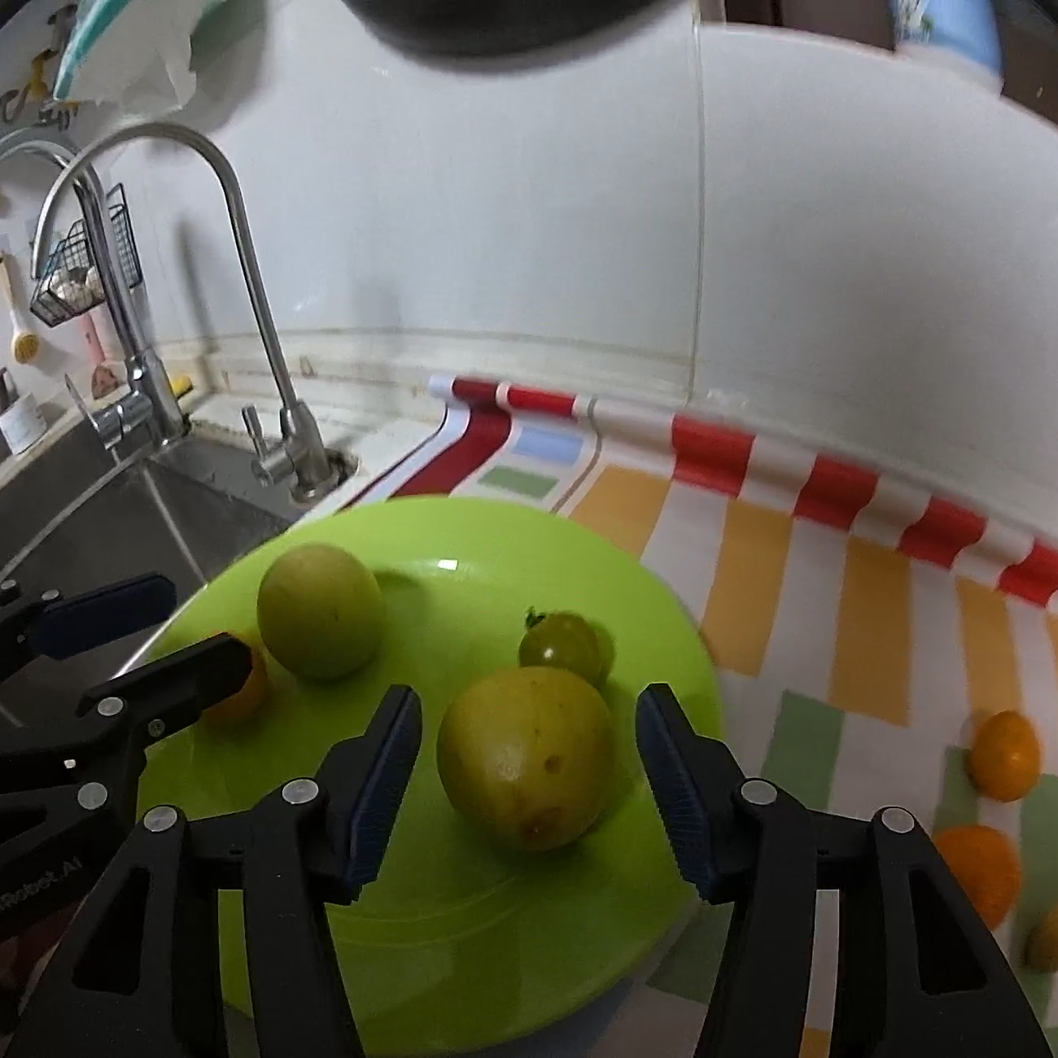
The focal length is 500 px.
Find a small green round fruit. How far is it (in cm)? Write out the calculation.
Pixel: (559, 640)
Endpoints: (526, 633), (601, 654)
Span in pixels = sqrt((601 - 526)^2 + (654 - 633)^2) = 78 px
True span: about 2.5 cm
Distance from the camera = focal length * true span / span in pixels = 500 * 2.5 / 78 = 16.0 cm
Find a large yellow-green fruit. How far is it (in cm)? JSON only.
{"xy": [522, 747], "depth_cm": 10.5}
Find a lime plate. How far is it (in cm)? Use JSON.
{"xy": [469, 946], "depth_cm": 10.2}
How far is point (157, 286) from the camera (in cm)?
42.5
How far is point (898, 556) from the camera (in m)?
0.21
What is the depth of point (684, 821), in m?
0.07
